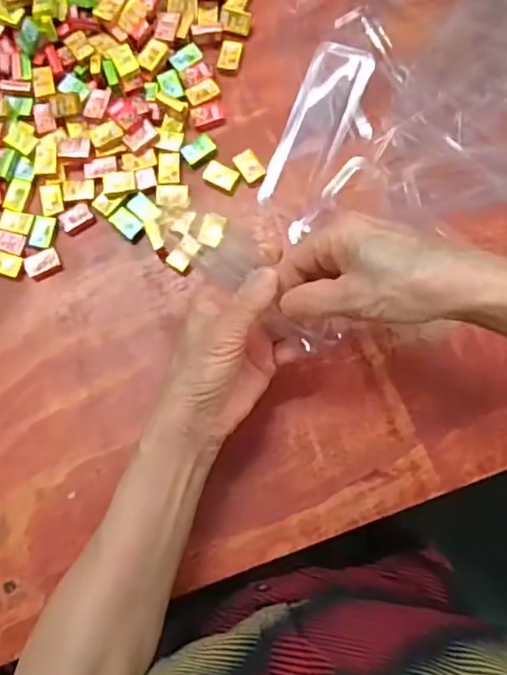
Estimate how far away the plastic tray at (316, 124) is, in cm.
45.7
